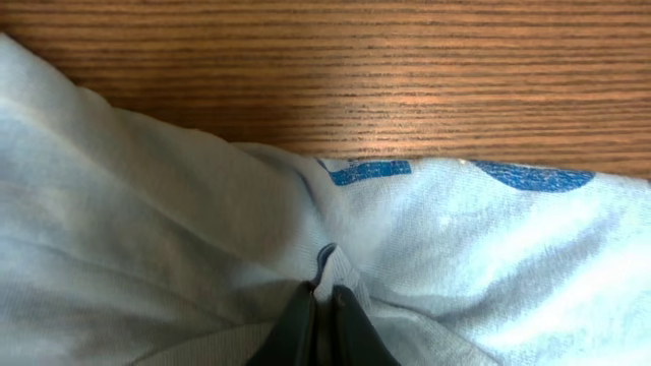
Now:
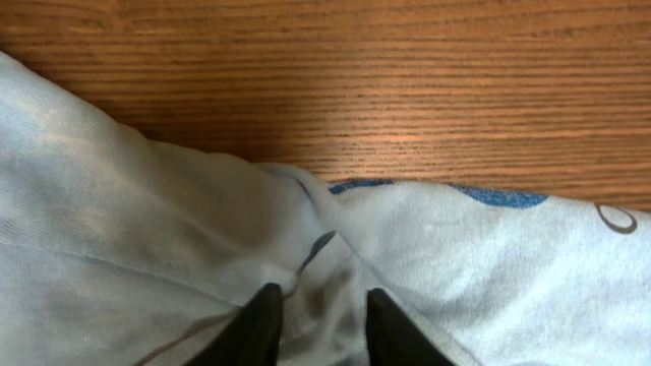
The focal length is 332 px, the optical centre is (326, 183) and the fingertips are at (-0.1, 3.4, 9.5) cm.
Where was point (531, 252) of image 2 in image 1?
[565, 242]
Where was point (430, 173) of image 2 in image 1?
[453, 142]
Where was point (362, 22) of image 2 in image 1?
out of view
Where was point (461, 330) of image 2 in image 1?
[486, 337]
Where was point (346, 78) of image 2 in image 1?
[354, 26]
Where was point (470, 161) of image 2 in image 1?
[500, 128]
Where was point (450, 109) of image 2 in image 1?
[478, 64]
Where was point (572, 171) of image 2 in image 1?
[620, 141]
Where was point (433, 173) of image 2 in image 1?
[457, 142]
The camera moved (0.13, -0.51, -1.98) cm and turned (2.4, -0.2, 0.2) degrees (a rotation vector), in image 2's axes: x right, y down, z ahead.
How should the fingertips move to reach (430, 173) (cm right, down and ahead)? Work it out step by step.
In image 1: (453, 142)
Lens distortion: small
Without the rotation = (453, 142) rotated by (-2.4, 0.2, -0.2) degrees = (454, 156)
Disparity in x = 454 - 430 = 24 px
Pixels from centre = 454 - 326 = 128 px
Depth = (focal length * move right - pixels from centre * move ahead) / disparity = (332 * 0.13 - 128 * (-1.98)) / 24 = (43.16 - (-253.44)) / 24 = 296.6 / 24 = 12.4 cm
Right of the camera = (x - centre x) * depth / focal length = (430 - 326) * 12.4 / 332 = 3.9 cm
Down from the camera = (y - centre y) * depth / focal length = (173 - 183) * 12.4 / 332 = -0.4 cm
From the fingertips = (right, down, depth) - fingertips = (3.9, -0.4, 12.4) - (-0.1, 3.4, 9.5) = (4.0, -3.8, 2.9) cm
Is that point where the fingertips would close? no
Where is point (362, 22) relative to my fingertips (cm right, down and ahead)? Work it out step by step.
In image 1: out of view, so can't triangulate
Depth by eye ≈ 12.2 cm
Right of the camera = (x - centre x) * depth / focal length = (362 - 326) * 12.2 / 332 = 1.3 cm
Down from the camera = (y - centre y) * depth / focal length = (22 - 183) * 12.2 / 332 = -5.9 cm
From the fingertips = (right, down, depth) - fingertips = (1.3, -5.9, 12.2) - (-0.1, 3.4, 9.5) = (1.4, -9.3, 2.7) cm
Is that point where the fingertips would close? no
